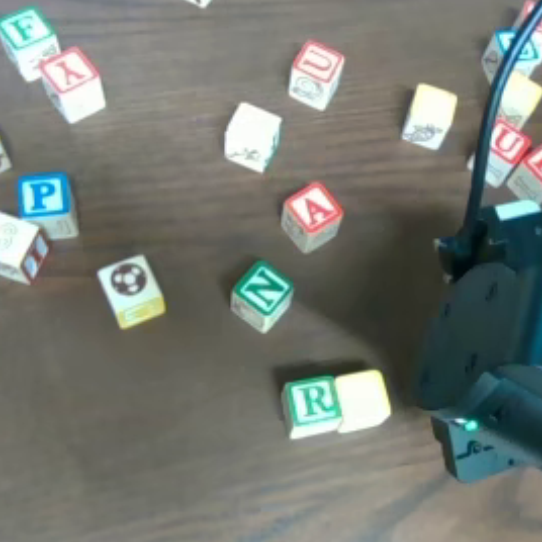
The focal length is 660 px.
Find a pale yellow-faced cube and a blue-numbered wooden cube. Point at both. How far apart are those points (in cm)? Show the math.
Pale yellow-faced cube: at (358, 387), depth ≈ 40.3 cm
Blue-numbered wooden cube: at (45, 193), depth ≈ 40.4 cm
Offset across the image ≈ 22.7 cm
Depth offset = 40.4 − 40.3 = 0.1 cm
Total distance = √(offset across the image² + depth offset²) = √(22.7² + 0.1²) = 22.7 cm
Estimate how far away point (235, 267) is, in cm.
44.4
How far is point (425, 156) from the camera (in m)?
0.498
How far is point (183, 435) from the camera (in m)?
0.405
